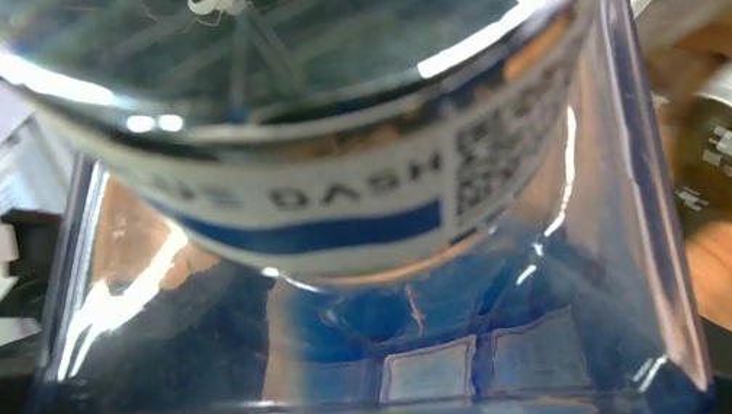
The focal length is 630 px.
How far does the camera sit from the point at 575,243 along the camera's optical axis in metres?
0.087

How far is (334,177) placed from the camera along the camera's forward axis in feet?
0.190

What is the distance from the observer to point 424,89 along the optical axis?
0.051m

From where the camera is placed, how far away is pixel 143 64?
0.181ft

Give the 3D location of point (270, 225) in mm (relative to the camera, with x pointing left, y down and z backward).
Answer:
(10, 2, -67)

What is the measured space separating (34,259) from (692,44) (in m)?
0.513

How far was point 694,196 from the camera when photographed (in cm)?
29.8

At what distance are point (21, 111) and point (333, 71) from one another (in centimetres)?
87.1

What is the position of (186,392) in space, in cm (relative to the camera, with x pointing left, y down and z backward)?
(2.2, 2.3, -8.3)

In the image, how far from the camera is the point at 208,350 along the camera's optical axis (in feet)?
0.276

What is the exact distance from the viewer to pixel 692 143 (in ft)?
0.987

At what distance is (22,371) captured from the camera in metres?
0.066

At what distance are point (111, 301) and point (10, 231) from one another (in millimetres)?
520

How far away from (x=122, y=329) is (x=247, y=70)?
0.045 meters

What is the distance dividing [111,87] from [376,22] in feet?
0.076

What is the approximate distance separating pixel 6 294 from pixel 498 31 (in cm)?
56.6

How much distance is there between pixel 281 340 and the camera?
0.084m

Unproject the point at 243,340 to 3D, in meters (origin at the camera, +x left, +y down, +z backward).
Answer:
(0.016, 0.017, -0.085)
